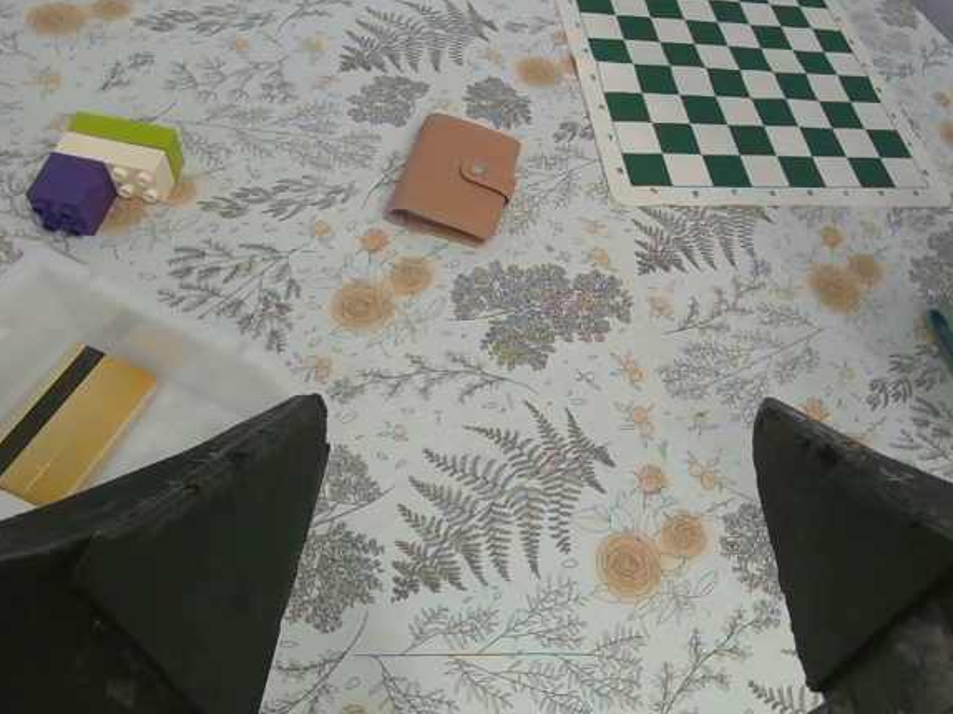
Right now, the card holder at pixel column 455, row 186 is 39.8 centimetres from the gripper tips.
